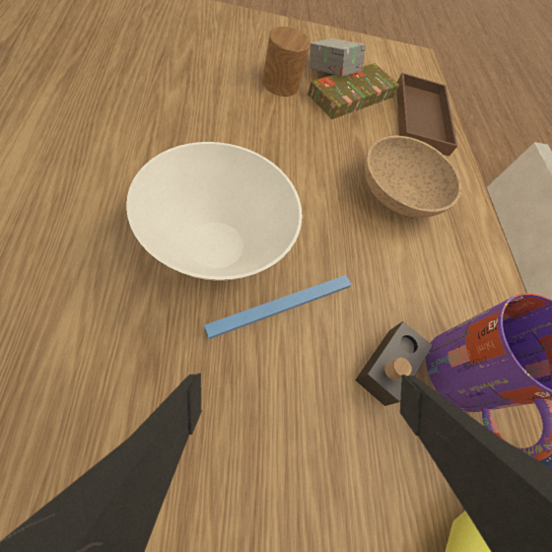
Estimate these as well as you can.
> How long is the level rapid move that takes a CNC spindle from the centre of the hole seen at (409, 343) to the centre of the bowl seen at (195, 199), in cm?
Roughly 21.2 cm
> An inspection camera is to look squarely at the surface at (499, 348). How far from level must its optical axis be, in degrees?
Roughly 0°
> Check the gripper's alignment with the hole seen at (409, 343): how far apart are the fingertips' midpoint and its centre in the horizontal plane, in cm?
Roughly 16.2 cm
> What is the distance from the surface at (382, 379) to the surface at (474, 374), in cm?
Roughly 7.3 cm
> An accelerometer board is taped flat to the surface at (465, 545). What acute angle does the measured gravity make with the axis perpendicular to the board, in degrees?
Roughly 68°
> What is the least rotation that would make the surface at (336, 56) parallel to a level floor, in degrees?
Roughly 90°
